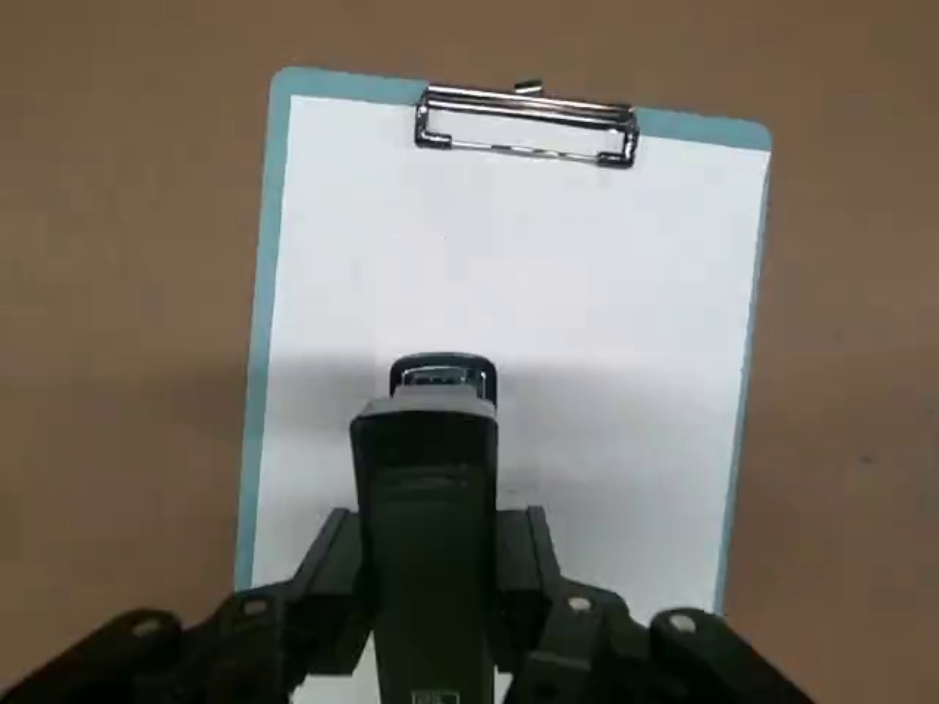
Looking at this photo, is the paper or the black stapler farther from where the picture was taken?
paper
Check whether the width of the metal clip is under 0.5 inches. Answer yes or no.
No.
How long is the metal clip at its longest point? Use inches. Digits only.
3.8
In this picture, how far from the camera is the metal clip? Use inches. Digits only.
9.6
